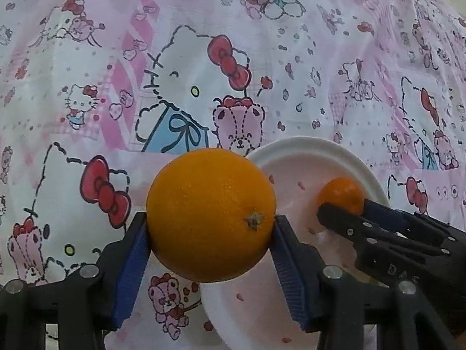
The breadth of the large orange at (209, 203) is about 5.4 centimetres.
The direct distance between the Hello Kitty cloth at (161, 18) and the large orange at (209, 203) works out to 20.9 centimetres.
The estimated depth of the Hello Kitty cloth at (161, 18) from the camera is 23.6 centimetres.
